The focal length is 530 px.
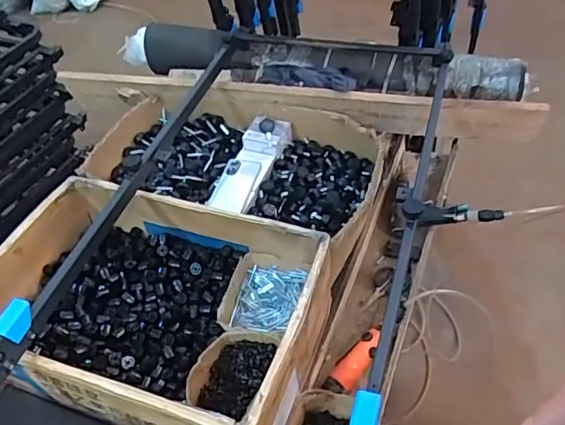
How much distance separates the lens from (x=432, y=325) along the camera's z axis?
1.598m

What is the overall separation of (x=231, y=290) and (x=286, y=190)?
284 mm

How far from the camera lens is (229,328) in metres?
0.849

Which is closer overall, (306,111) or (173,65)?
(306,111)

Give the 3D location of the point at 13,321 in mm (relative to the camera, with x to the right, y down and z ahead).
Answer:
(-359, 145, 700)

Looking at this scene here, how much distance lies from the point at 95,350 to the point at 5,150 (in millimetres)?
1653

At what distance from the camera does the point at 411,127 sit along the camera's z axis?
1.147 metres

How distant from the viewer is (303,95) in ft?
3.677

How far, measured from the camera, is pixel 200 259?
37.95 inches

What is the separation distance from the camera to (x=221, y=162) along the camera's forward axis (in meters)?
1.189

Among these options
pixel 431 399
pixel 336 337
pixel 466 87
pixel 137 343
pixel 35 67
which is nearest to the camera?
pixel 137 343

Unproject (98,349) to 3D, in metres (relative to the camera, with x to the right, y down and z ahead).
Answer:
(-0.304, 0.226, 0.869)

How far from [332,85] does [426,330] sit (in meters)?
0.861

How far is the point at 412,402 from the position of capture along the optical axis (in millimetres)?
1454

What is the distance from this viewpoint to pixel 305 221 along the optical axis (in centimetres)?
103.4

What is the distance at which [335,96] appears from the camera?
110.2 cm

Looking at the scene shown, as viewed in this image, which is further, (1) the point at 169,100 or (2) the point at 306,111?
(1) the point at 169,100

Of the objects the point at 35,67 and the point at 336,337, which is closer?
the point at 336,337

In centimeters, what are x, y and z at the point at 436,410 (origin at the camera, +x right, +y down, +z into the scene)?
(42.3, 54.2, 144.3)

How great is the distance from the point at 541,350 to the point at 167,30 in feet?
4.545

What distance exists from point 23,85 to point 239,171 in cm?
128.2

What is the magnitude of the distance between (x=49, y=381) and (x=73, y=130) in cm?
141.4

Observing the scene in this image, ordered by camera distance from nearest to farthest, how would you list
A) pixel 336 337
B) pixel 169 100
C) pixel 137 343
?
pixel 137 343, pixel 336 337, pixel 169 100
